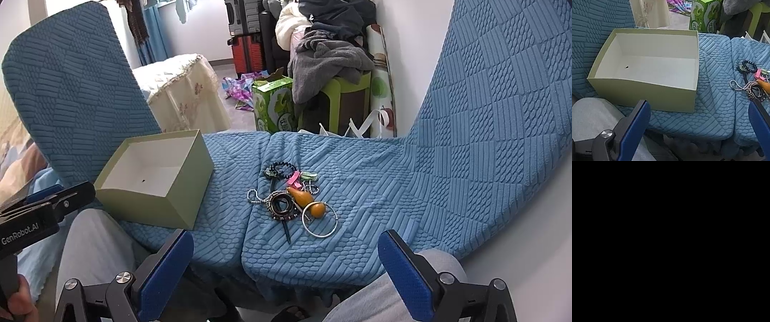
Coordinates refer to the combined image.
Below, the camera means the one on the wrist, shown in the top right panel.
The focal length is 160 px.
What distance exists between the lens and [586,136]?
228 millimetres

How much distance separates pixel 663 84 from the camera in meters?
0.429

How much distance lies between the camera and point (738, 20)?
928 millimetres

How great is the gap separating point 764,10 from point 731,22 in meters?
0.277

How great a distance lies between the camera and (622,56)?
1.598 feet

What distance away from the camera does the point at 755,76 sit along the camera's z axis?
41.1cm

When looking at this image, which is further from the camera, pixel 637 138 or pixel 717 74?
pixel 717 74

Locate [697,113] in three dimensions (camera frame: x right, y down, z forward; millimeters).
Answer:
(62, 80, 373)

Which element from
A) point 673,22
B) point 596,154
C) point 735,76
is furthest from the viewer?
point 673,22

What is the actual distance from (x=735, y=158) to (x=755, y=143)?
390mm

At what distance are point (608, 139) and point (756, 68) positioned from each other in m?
0.465

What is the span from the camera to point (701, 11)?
0.860 metres

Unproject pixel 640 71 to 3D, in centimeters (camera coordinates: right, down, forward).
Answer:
(-8.9, -2.4, 45.7)

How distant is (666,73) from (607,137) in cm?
37.6

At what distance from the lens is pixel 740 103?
1.220 ft

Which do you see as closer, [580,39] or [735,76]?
[580,39]

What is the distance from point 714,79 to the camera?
426mm

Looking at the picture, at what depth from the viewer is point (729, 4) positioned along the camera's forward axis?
0.768 metres

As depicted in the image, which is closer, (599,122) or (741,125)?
(599,122)

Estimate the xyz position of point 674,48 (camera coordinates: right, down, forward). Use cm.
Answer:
(0.9, -9.1, 44.5)

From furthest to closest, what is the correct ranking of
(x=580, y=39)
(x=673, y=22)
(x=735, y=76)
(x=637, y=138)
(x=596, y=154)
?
1. (x=673, y=22)
2. (x=735, y=76)
3. (x=580, y=39)
4. (x=637, y=138)
5. (x=596, y=154)

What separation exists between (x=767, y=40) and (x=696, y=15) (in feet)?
1.518

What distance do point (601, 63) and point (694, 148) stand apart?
56.6 centimetres
